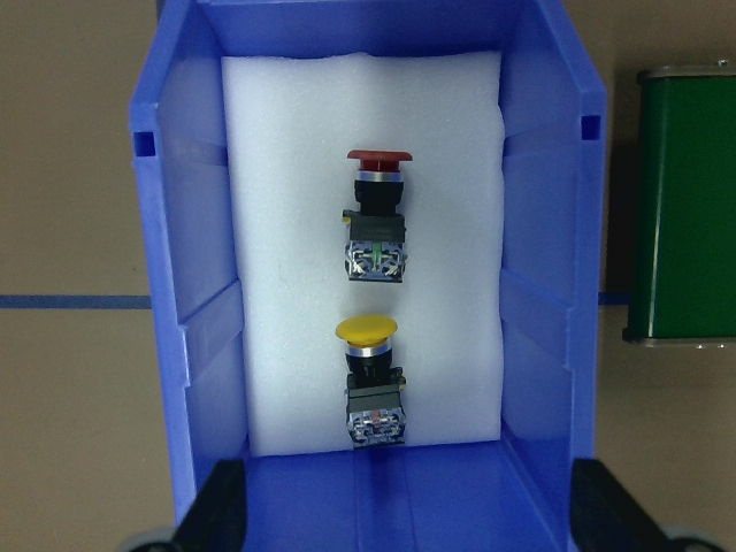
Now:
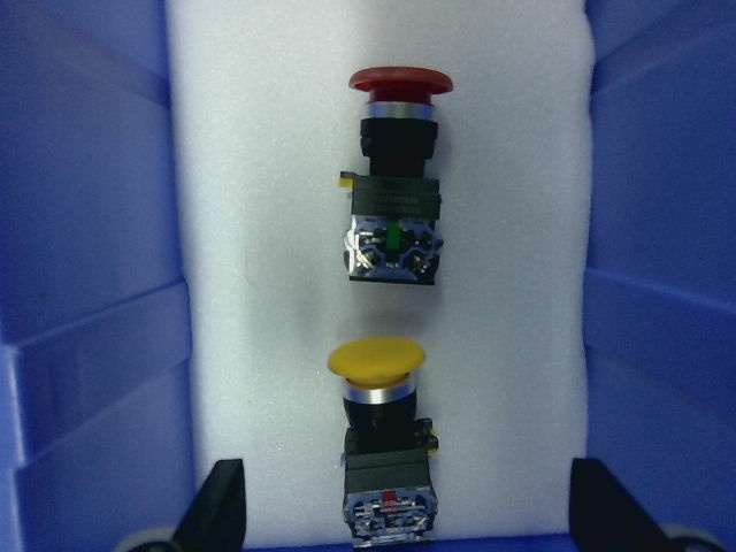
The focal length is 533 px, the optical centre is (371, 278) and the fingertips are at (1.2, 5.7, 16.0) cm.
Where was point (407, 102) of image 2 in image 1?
[383, 172]
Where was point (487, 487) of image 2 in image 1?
[439, 409]
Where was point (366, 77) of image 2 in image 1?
[357, 156]
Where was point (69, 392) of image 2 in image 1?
[202, 350]
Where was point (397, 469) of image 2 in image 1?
[380, 397]
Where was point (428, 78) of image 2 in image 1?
[396, 159]
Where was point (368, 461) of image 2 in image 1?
[362, 392]
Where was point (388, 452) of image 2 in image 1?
[375, 387]
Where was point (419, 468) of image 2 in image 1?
[394, 396]
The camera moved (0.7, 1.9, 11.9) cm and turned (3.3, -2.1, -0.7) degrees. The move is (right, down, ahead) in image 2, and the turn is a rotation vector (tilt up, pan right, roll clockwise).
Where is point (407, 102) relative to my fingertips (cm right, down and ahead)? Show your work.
Same point in image 1: (383, 172)
Lens distortion: small
With the camera's turn undone = (383, 172) rotated by (-3.3, 2.1, 0.7) degrees = (403, 204)
Disparity in y = 204 − 102 = 102 px
Pixels from centre = 204 − 278 = -74 px
Depth = (focal length × move down − pixels from centre × move ahead) ÷ disparity = (533 × 1.9 − (-74) × 11.9) ÷ 102 = (1012.7 − (-880.6)) ÷ 102 = 1893.3 ÷ 102 = 18.6 cm
Right of the camera = (x − centre x) × depth ÷ focal length = (407 − 371) × 18.6 ÷ 533 = 1.3 cm
Down from the camera = (y − centre y) × depth ÷ focal length = (102 − 278) × 18.6 ÷ 533 = -6.1 cm
Offset = (right, down, depth) − fingertips = (1.3, -6.1, 18.6) − (1.2, 5.7, 16.0) = (0.1, -11.8, 2.6) cm
Would closing now pinch that exact spot? no
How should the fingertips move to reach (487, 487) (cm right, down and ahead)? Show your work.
Same point in image 1: (439, 409)
Lens distortion: small
With the camera's turn undone = (439, 409) rotated by (-3.3, 2.1, 0.7) degrees = (458, 444)
Disparity in y = 444 − 487 = -43 px
Pixels from centre = 444 − 278 = 166 px
Depth = (focal length × move down − pixels from centre × move ahead) ÷ disparity = (533 × 1.9 − 166 × 11.9) ÷ (-43) = (1012.7 − 1975.4) ÷ (-43) = -962.7 ÷ (-43) = 22.4 cm
Right of the camera = (x − centre x) × depth ÷ focal length = (487 − 371) × 22.4 ÷ 533 = 4.9 cm
Down from the camera = (y − centre y) × depth ÷ focal length = (487 − 278) × 22.4 ÷ 533 = 8.8 cm
Offset = (right, down, depth) − fingertips = (4.9, 8.8, 22.4) − (1.2, 5.7, 16.0) = (3.7, 3.1, 6.4) cm
Would closing now pinch that exact spot? no
